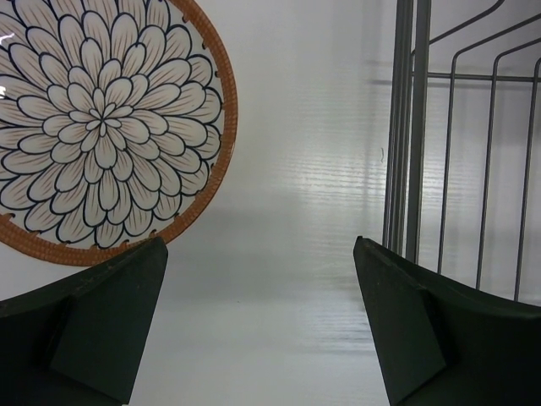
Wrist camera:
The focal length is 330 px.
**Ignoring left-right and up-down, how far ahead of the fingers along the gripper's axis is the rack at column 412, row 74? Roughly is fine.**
approx. 15 cm

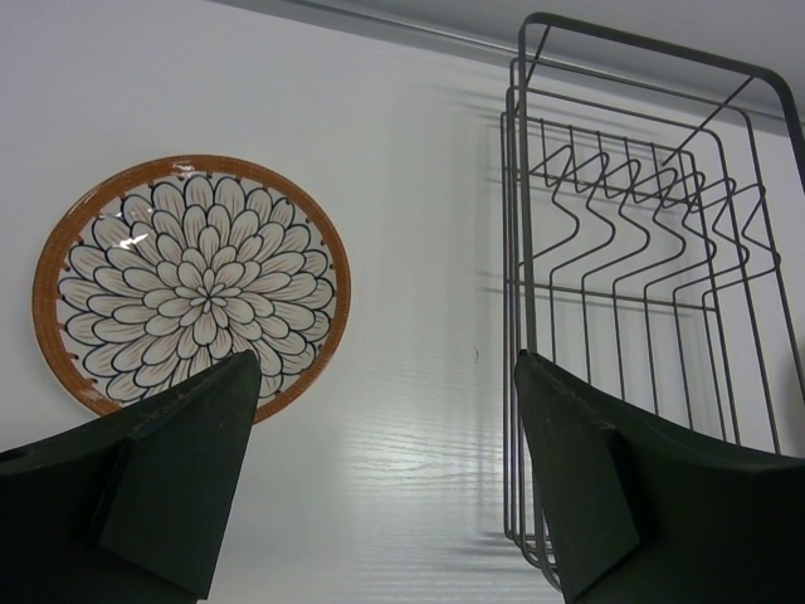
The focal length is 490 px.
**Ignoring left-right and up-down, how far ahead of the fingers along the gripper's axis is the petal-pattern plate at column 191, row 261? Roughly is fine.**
approx. 18 cm

